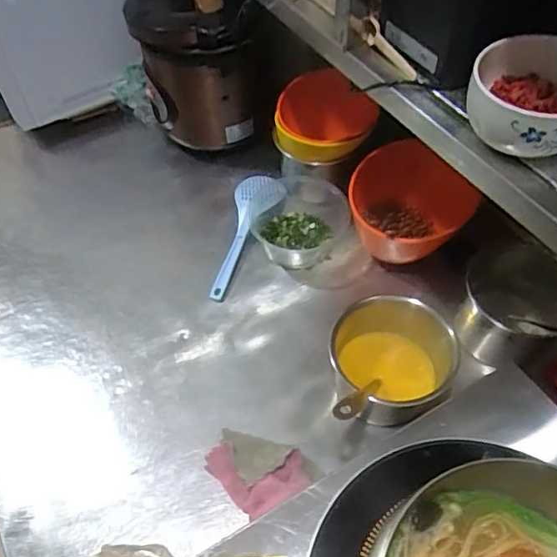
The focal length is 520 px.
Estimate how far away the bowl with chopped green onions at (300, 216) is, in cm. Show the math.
Edges: (326, 181), (278, 265)
True span ≈ 14.5 cm
Span in pixels = √((326 - 278)² + (265 - 181)²) = 97 px
Distance = focal length × true span / span in pixels = 520 × 14.5 / 97 = 77.7 cm
